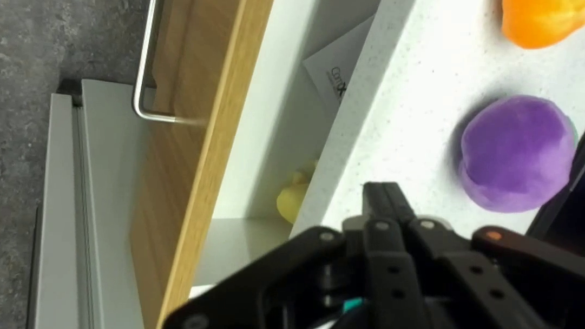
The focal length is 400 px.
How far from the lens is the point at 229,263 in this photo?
37.3 cm

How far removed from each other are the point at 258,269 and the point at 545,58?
0.885ft

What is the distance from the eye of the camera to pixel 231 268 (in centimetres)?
36.8

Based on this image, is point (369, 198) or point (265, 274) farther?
point (369, 198)

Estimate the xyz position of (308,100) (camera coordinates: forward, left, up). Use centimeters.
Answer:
(39.9, -1.6, 6.5)

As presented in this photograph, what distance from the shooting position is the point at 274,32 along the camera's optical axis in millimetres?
349

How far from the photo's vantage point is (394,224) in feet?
0.420

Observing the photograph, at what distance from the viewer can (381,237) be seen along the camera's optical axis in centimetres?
12.1

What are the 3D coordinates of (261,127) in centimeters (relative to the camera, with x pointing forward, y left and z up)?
(39.3, 3.1, 3.7)

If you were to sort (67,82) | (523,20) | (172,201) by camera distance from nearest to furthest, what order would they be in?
(523,20), (172,201), (67,82)

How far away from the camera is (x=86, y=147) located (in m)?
0.712

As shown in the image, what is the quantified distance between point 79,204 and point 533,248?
601mm

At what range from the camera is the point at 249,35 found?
0.222m

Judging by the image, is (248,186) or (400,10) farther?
(248,186)

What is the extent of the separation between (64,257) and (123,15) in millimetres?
677

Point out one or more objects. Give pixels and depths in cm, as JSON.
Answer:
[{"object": "printed white card", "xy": [336, 68], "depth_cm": 38.8}]

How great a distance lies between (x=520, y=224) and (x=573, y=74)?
151mm

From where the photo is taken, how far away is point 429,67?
23.7 cm
